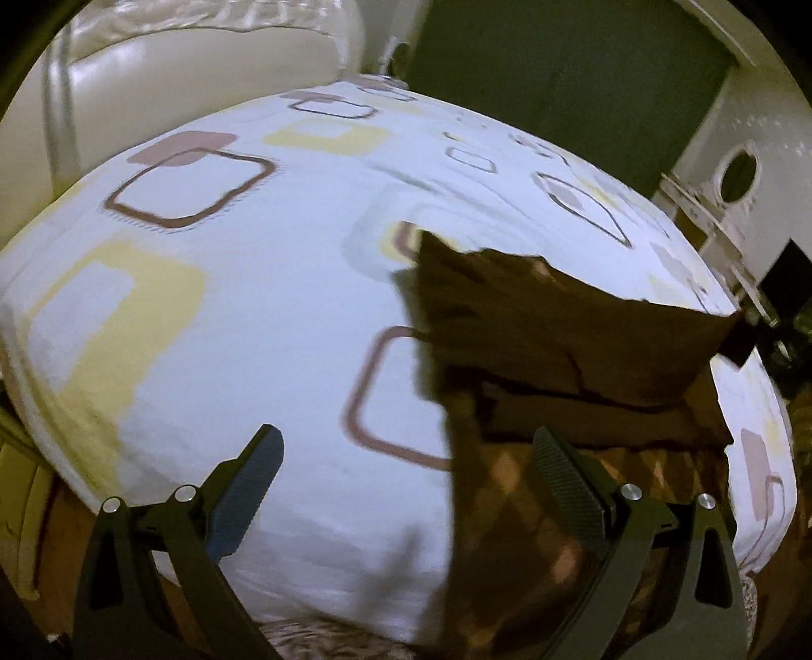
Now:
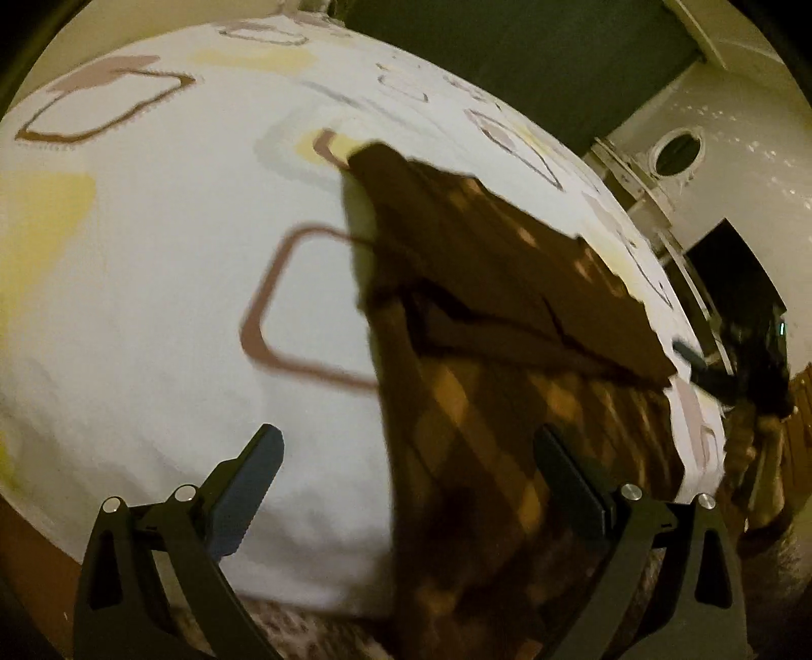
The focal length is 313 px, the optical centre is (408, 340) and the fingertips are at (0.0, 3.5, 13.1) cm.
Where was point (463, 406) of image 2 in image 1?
[514, 481]
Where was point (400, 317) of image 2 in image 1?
[471, 409]
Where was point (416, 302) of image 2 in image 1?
[486, 393]
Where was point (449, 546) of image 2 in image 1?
[491, 588]
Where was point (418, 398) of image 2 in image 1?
[478, 474]
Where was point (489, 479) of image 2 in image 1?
[531, 538]
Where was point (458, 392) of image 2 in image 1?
[512, 469]
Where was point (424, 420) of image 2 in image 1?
[481, 491]
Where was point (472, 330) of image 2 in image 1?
[525, 411]
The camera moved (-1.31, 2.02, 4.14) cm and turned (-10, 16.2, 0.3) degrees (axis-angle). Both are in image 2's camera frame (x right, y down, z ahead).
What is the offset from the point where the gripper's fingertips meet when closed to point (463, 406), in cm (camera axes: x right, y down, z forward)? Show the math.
In image 1: (514, 481)
Lens distortion: too large to triangulate
Depth ≈ 14.9 cm
Right of the camera = (x - centre x) * depth / focal length = (463 - 408) * 14.9 / 313 = 2.6 cm
Down from the camera = (y - centre y) * depth / focal length = (406 - 340) * 14.9 / 313 = 3.1 cm
Offset = (right, down, depth) - fingertips = (2.6, 3.1, 14.9) - (0.0, 3.5, 13.1) = (2.6, -0.4, 1.8) cm
Would closing now pinch that exact spot? no
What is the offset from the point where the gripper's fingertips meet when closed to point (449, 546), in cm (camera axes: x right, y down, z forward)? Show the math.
In image 1: (491, 588)
Lens distortion: too large to triangulate
Depth ≈ 11.9 cm
Right of the camera ≈ 1.8 cm
Down from the camera ≈ 9.3 cm
Offset = (right, down, depth) - fingertips = (1.8, 9.3, 11.9) - (0.0, 3.5, 13.1) = (1.8, 5.8, -1.2) cm
Would closing now pinch that exact spot? no
